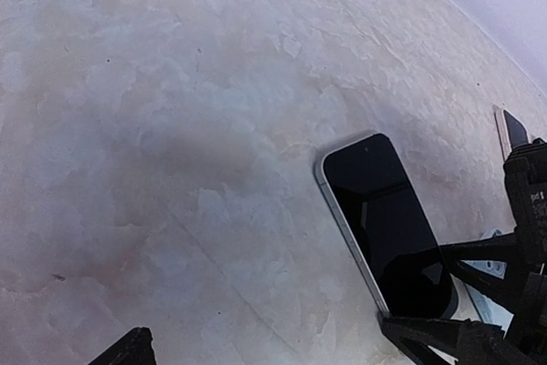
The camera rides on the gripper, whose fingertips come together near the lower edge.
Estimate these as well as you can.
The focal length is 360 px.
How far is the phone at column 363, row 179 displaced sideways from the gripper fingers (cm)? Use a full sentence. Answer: The lateral move that lines the hand up with the phone at column 363, row 179 is 3.9 cm right.
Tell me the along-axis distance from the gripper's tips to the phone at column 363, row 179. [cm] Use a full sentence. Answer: Moving straight along its axis, the tool tip reaches the level of the phone at column 363, row 179 after 14.0 cm.
